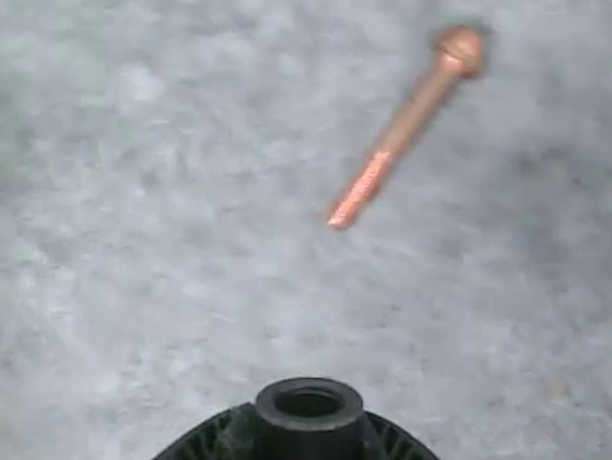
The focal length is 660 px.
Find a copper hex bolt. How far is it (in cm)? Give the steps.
Pixel: (458, 58)
Opposite edges: (369, 201), (475, 29)
Span in pixels = √((475 − 369)² + (201 − 29)²) = 202 px
Real span ≈ 6.4 cm
Distance = focal length × real span ÷ span in pixels = 660 × 6.4 ÷ 202 = 20.9 cm
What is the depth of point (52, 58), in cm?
23.2
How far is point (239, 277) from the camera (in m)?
0.24
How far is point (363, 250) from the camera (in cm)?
23.5
